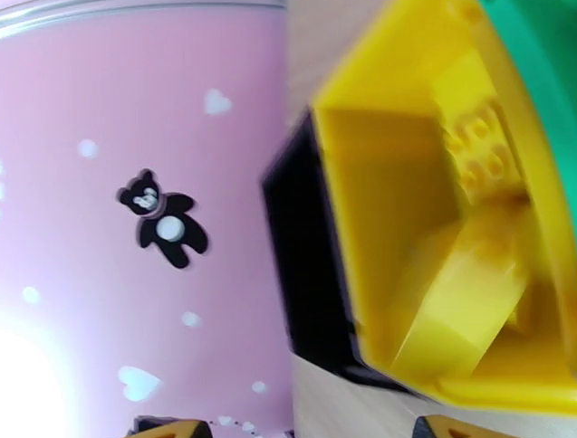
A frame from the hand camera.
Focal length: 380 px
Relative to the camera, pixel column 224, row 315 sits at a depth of 0.547 m.
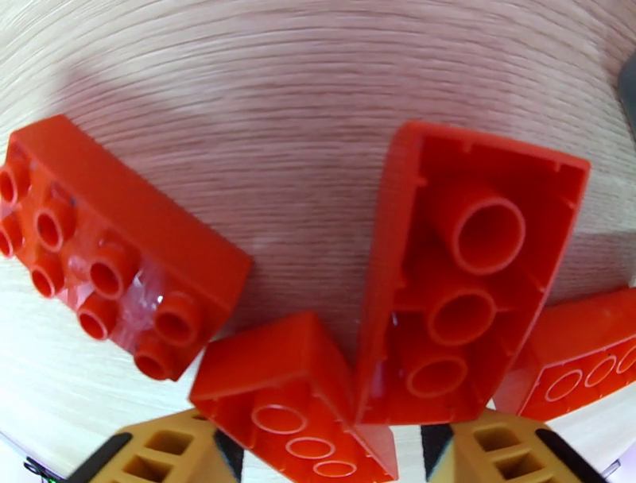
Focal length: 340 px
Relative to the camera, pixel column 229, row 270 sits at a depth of 0.065 m.
